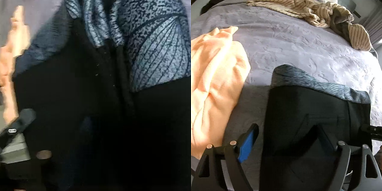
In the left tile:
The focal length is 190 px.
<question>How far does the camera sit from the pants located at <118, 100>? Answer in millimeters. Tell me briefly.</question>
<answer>The pants located at <118, 100> is at a depth of 79 millimeters.</answer>
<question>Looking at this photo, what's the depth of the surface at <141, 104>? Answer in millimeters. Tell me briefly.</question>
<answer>The depth of the surface at <141, 104> is 71 millimeters.</answer>
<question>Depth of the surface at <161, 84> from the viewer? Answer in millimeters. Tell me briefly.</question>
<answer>Along the camera's viewing axis, the surface at <161, 84> is 64 millimeters out.</answer>
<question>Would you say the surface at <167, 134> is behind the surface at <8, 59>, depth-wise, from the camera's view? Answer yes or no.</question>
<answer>no</answer>
